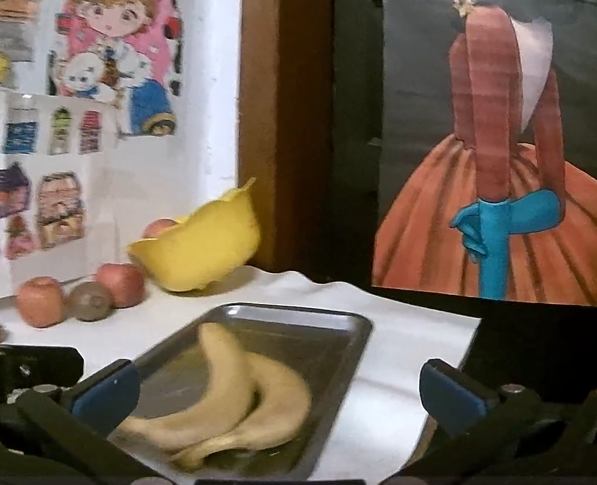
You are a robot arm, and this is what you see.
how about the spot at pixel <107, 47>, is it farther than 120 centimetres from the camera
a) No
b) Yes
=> a
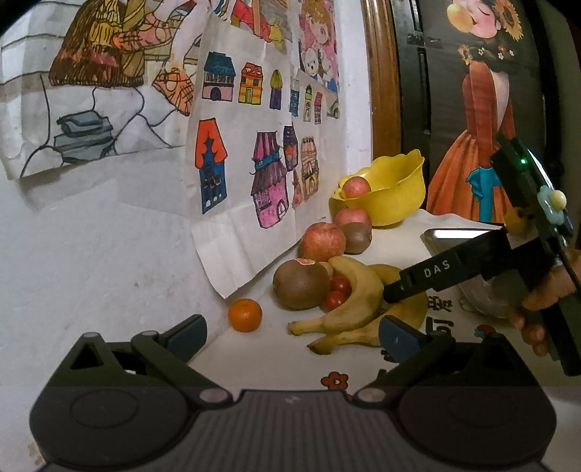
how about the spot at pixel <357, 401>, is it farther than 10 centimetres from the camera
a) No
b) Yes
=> a
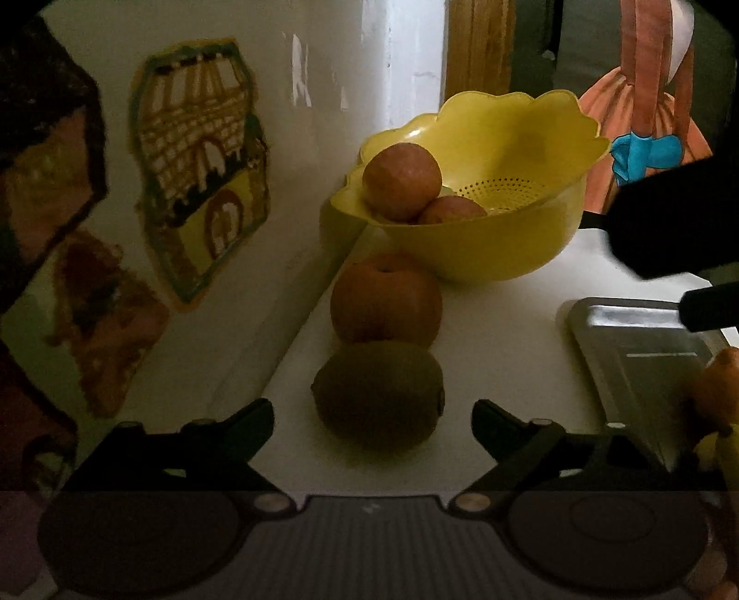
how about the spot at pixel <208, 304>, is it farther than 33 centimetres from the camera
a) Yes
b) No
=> b
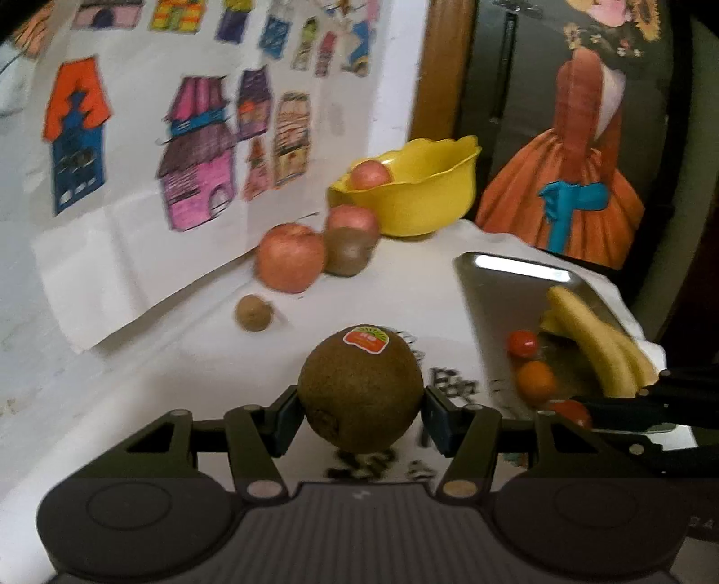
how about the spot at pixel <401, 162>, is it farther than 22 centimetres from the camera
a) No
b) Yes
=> b
